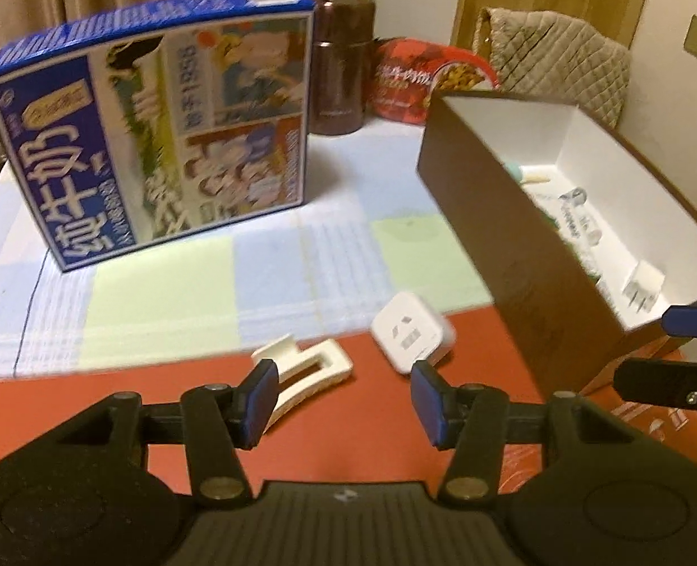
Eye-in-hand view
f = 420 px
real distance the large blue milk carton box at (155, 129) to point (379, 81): 37.3 cm
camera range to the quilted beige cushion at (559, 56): 62.4 cm
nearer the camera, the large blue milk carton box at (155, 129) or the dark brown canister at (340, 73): the large blue milk carton box
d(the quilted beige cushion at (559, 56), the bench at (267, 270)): 66.3 cm
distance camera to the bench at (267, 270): 39.2 cm
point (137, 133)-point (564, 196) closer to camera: point (137, 133)
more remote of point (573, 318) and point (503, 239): point (503, 239)
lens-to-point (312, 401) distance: 31.2 cm
